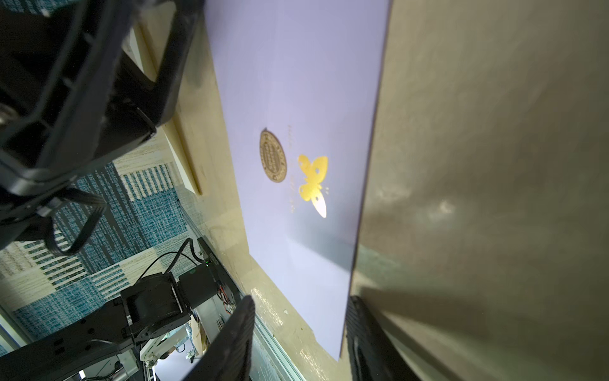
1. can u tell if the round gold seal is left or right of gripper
left
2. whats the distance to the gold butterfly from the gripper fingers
roughly 59 millimetres
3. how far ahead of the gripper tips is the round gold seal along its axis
roughly 43 millimetres
